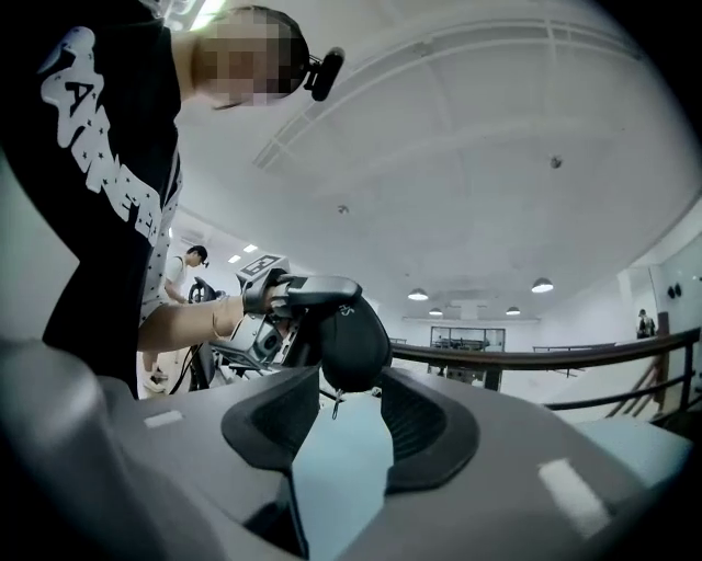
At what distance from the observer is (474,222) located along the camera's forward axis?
2.979 m

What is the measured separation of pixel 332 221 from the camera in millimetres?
3675

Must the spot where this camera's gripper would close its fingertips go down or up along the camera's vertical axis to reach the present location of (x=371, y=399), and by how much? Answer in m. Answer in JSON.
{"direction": "down", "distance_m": 0.484}

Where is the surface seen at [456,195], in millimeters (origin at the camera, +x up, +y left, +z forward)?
(1631, -1965, 2520)

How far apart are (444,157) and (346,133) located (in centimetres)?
151.8

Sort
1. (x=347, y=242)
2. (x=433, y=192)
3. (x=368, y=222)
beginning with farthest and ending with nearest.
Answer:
(x=347, y=242) → (x=368, y=222) → (x=433, y=192)

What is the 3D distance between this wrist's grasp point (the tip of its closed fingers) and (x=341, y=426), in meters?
0.490

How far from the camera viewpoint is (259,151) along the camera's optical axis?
2.060m

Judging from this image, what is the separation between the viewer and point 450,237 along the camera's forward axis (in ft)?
11.599

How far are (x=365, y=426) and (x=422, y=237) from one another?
4.027m

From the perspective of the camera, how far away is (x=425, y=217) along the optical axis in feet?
10.444

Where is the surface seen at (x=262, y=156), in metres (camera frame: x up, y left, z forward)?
(2.123, 1.450, 2.143)

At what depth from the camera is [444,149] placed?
1.827 meters

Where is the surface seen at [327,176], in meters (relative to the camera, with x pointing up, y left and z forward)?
(1.920, 0.408, 2.643)

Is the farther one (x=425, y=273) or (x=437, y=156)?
(x=425, y=273)

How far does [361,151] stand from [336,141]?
413 mm

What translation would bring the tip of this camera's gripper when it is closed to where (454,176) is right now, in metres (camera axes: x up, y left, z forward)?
(1.847, -1.755, 2.101)

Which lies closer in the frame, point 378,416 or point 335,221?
point 378,416

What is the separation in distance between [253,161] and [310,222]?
1704mm

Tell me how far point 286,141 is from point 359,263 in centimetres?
353.5

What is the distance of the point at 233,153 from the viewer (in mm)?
2022

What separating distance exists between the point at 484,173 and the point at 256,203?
413.5 cm

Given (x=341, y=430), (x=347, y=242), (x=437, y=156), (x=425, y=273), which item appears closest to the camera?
(x=341, y=430)

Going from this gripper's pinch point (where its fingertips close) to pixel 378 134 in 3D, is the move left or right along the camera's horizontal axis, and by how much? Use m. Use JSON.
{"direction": "right", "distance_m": 0.414}

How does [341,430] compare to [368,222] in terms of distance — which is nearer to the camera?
[341,430]

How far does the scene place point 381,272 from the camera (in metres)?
5.338

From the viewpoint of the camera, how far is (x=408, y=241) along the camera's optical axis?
3.945 metres
